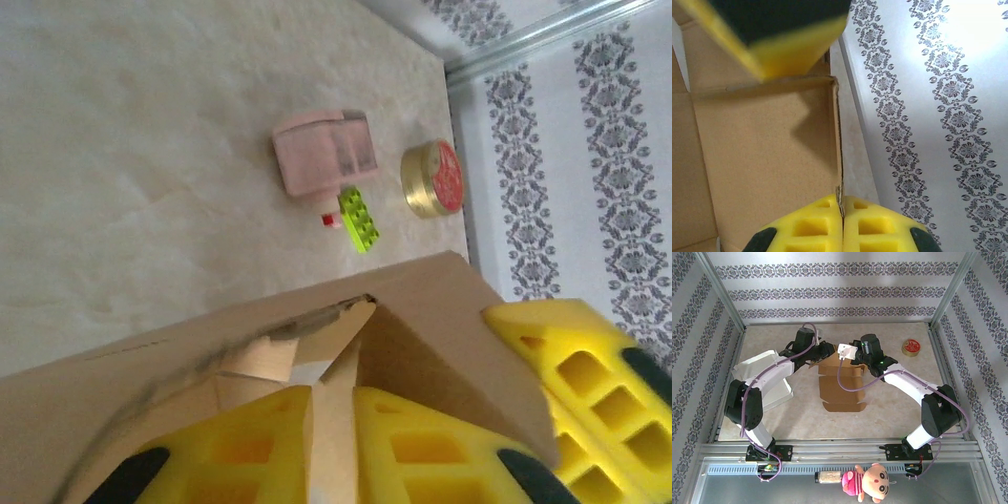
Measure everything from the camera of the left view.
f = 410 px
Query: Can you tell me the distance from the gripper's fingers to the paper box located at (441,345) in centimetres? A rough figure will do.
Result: Roughly 3 cm.
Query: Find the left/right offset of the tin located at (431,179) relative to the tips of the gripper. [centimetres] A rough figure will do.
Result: Right by 12 cm.
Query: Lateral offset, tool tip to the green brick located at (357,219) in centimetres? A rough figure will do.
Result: Right by 3 cm.
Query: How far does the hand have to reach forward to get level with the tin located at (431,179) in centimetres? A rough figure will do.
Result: Roughly 42 cm.
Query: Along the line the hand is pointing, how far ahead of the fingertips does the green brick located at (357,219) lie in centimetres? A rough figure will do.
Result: Roughly 33 cm.
